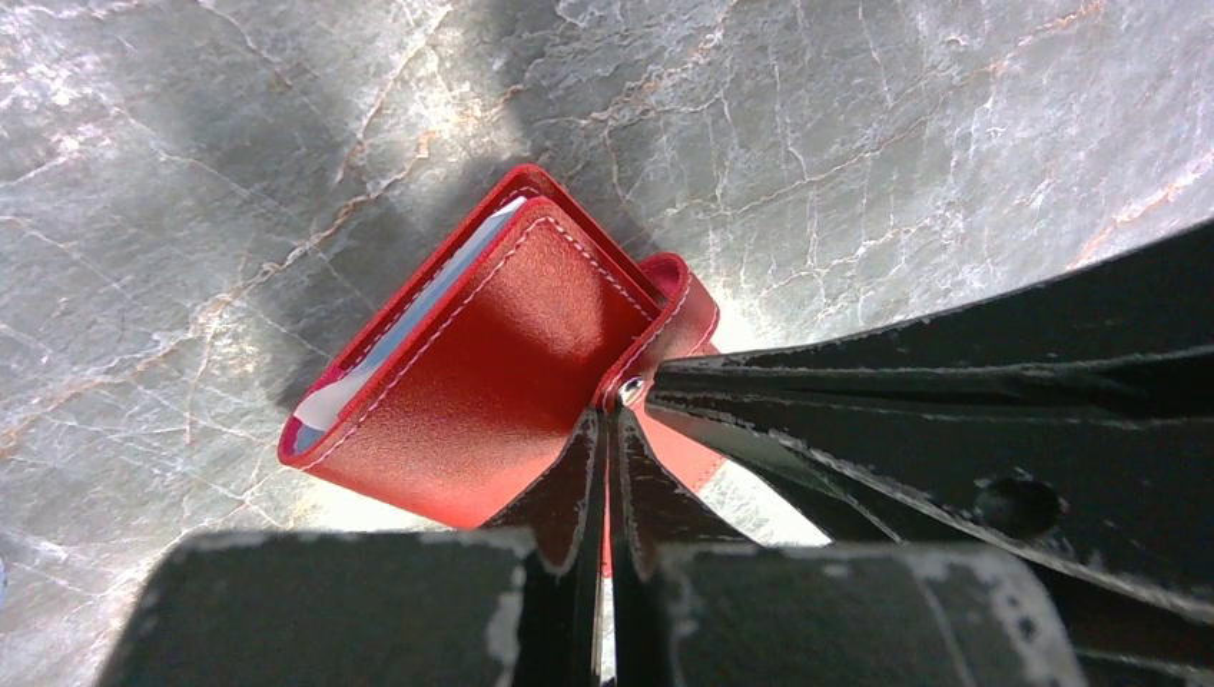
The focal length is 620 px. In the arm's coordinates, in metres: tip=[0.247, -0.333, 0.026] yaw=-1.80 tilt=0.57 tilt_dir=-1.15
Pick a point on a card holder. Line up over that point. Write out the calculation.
Card holder: at (559, 321)
Where the gripper would land: (576, 382)
Error right in the image ~ -0.011 m
Error up in the image ~ 0.031 m
Image right, in the arm's axes = (cos(yaw), sin(yaw)) = (cos(-1.80), sin(-1.80)) = (-0.227, -0.974)
Image up, in the arm's axes = (-sin(yaw), cos(yaw)) = (0.974, -0.227)
Move = error right * image right + error up * image up = -0.011 * (-0.227, -0.974) + 0.031 * (0.974, -0.227) = (0.033, 0.004) m
Goal = tip + move = (0.247, -0.333) + (0.033, 0.004) = (0.280, -0.329) m
Distance to move = sqrt(0.033**2 + 0.004**2) = 0.033 m
Lined up already (within 0.02 m)? 0.033 >= 0.02, so no
